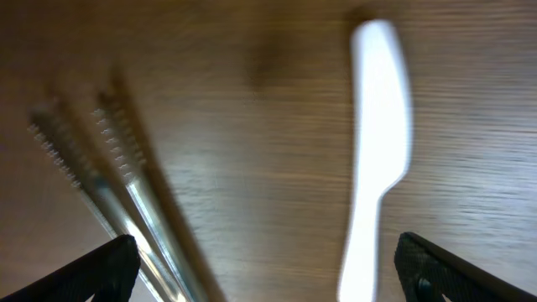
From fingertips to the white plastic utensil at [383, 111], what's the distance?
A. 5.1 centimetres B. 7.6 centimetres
B
